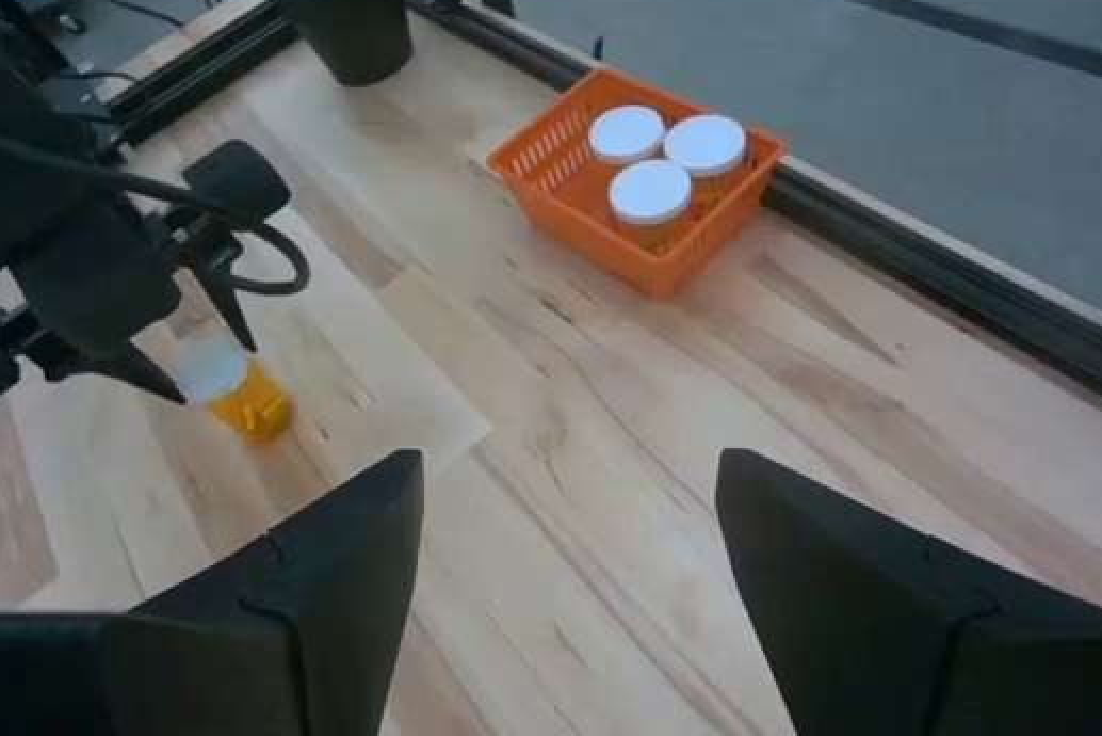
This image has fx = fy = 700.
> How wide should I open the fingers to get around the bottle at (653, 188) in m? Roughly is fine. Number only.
0.05
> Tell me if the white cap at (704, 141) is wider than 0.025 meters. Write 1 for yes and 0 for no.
1
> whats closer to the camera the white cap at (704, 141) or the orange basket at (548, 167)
white cap
